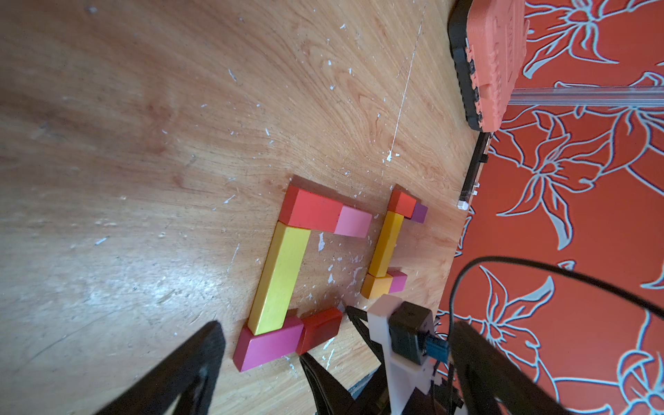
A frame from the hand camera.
In a camera coordinate system whose z axis points into the scene, would the orange-yellow bar at (386, 244) sit at a lower z than the yellow bar at (280, 277)?
[A] yes
[B] no
B

Is it false that the orange-yellow bar at (386, 244) is closer to the camera than the yellow bar at (280, 277)?
[A] yes
[B] no
A

If the gripper drifted off the magenta block at (268, 344) and ended up over the orange-yellow bar at (386, 244), which way did it drift, left or right?
[A] right
[B] left
A

With y pointing up, when moving the mouse from the red block at (312, 211) to the yellow bar at (280, 277), is the vertical offset positive or negative?
[A] negative
[B] positive
A

If y grows downward from the top of the photo, does the red block at (312, 211) have a bigger y than the yellow bar at (280, 277)?
[A] yes
[B] no
B

In this frame rotated by 180 degrees, is the yellow bar at (280, 277) to the left or right of the orange-yellow bar at (386, 244)?
[A] left
[B] right
B

